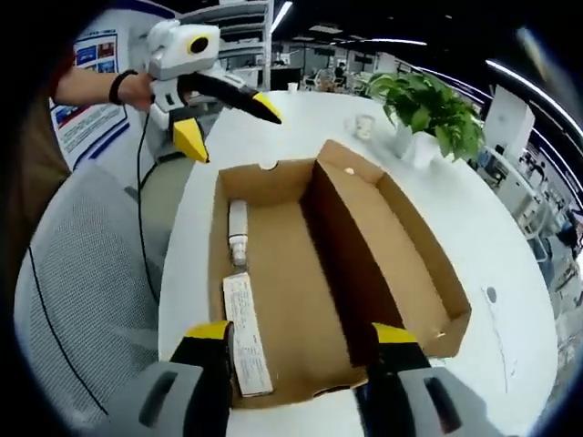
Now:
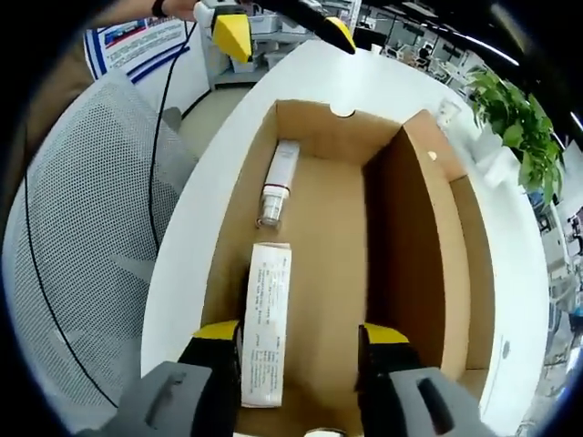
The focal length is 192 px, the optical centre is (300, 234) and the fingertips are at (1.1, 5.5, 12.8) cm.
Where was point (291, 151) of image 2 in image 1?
[241, 207]
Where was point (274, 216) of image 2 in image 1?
[242, 257]
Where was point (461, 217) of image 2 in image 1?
[394, 208]
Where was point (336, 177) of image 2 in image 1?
[280, 216]
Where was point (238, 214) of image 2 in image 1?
[217, 263]
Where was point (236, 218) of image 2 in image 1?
[217, 266]
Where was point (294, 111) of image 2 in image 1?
[234, 176]
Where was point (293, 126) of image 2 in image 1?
[237, 187]
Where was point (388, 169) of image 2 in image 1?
[316, 196]
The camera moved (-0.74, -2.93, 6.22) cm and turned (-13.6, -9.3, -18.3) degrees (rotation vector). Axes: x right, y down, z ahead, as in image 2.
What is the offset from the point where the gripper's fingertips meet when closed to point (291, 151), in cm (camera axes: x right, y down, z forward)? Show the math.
In image 1: (241, 207)
Lens distortion: small
Without the rotation = (241, 207) rotated by (13.6, 9.3, 18.3) degrees = (290, 147)
Shift in y = 147 - 151 = -4 px, too small to triangulate
Depth ≈ 21.9 cm
Right of the camera ≈ -1.0 cm
Down from the camera ≈ -10.1 cm
Offset = (right, down, depth) - fingertips = (-1.0, -10.1, 21.9) - (1.1, 5.5, 12.8) = (-2.1, -15.6, 9.1) cm
Between the fingers? no
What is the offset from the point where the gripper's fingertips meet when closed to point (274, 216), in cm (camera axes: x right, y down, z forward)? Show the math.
In image 1: (242, 257)
Lens distortion: small
Without the rotation = (242, 257) rotated by (13.6, 9.3, 18.3) degrees = (277, 198)
Shift in y = 198 - 216 = -18 px
Pixels from centre = 198 - 234 = -36 px
Depth = (focal length × move down - pixels from centre × move ahead) / shift = (192 × (-2.93) - (-36) × 6.22) / (-18) = (-562.56 - (-223.92)) / (-18) = -338.64 / (-18) = 18.8 cm
Right of the camera = (x - centre x) × depth / focal length = (274 - 300) × 18.8 / 192 = -2.5 cm
Down from the camera = (y - centre y) × depth / focal length = (216 - 234) × 18.8 / 192 = -1.8 cm
Offset = (right, down, depth) - fingertips = (-2.5, -1.8, 18.8) - (1.1, 5.5, 12.8) = (-3.6, -7.3, 6.0) cm
Between the fingers? no
